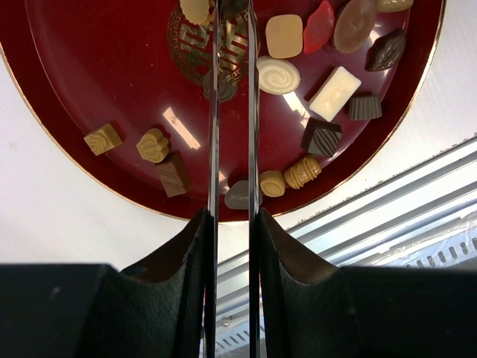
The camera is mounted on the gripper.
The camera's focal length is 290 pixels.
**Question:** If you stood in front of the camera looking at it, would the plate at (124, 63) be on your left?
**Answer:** no

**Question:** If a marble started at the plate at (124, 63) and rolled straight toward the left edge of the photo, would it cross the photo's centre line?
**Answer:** no

